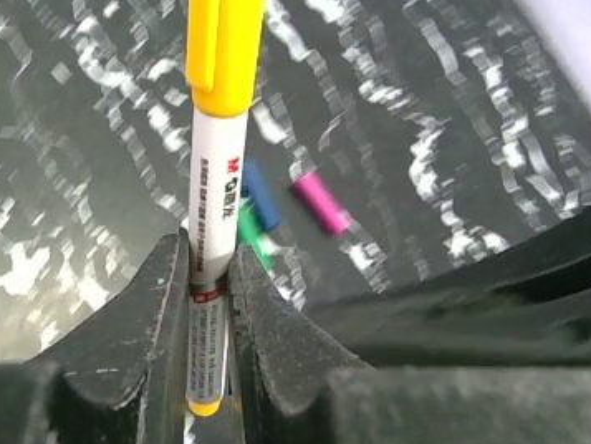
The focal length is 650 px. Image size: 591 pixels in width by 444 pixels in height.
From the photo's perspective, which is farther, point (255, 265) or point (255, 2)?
point (255, 265)

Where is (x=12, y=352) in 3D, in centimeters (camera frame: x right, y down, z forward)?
(-12.9, 6.0, 28.9)

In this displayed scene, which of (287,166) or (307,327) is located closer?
(307,327)

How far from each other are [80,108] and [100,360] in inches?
11.53

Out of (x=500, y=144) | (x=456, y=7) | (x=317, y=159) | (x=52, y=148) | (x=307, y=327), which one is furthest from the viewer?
(x=456, y=7)

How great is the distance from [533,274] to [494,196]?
1.128 ft

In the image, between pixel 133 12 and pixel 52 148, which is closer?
pixel 52 148

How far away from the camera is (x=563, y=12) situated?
65.2cm

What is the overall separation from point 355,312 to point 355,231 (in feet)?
0.79

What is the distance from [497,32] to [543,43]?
6.2cm

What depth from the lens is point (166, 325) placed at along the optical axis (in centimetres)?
9.8

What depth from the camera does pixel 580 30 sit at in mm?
649

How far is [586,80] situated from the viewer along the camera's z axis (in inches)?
25.77

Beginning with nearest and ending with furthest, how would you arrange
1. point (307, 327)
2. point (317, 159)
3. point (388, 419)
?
point (388, 419)
point (307, 327)
point (317, 159)

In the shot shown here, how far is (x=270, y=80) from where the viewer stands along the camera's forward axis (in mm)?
428

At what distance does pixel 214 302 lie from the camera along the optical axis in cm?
14.8

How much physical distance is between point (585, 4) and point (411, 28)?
0.716 feet

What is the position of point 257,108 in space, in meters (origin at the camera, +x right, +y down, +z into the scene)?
(-0.025, -0.073, 0.414)

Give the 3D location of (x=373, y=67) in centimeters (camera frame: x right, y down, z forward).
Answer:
(5.7, -11.5, 48.6)

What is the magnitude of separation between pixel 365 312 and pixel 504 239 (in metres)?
0.34

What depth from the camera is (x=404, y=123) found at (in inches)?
19.03

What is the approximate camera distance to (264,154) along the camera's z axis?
1.327 ft

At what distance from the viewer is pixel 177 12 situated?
1.334ft
